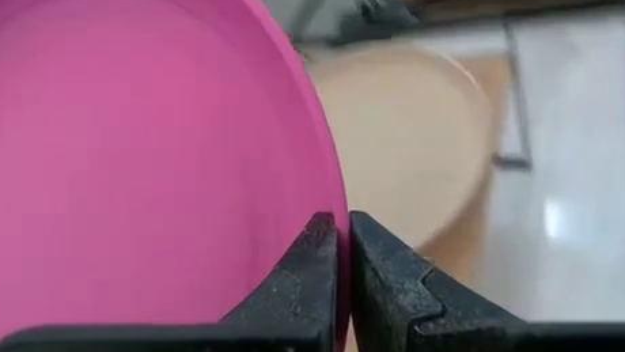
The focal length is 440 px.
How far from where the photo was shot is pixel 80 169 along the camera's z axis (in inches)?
5.59

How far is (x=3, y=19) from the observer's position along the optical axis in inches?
5.59

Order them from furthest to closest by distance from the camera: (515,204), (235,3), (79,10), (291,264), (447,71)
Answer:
(515,204) → (447,71) → (79,10) → (235,3) → (291,264)

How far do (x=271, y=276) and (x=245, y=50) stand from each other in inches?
2.89

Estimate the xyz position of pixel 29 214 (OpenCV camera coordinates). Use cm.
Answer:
(-9.6, 1.3, 14.7)

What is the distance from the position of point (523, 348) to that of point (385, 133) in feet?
0.83

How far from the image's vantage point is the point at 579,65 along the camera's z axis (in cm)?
43.7

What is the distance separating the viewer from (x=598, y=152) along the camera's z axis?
383mm

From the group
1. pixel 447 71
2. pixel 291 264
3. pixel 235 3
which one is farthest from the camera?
pixel 447 71

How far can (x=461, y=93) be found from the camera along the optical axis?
0.857 feet

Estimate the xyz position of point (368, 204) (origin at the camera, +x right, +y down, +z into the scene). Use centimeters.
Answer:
(3.5, 1.8, 27.5)

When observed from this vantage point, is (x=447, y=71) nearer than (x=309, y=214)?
No

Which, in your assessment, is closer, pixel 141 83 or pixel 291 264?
pixel 291 264

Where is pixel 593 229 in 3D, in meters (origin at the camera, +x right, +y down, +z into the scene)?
(0.223, 0.042, 0.352)

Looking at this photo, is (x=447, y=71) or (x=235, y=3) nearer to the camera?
(x=235, y=3)

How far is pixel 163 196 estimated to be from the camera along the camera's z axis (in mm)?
135

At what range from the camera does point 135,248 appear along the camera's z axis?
0.14 metres

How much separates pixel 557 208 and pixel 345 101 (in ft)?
0.69

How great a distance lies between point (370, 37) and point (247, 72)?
1.709ft

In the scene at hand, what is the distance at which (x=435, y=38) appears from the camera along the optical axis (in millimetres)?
555

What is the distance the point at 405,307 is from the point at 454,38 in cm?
53.8

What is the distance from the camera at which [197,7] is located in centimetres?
12.4

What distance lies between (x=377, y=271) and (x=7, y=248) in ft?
0.45
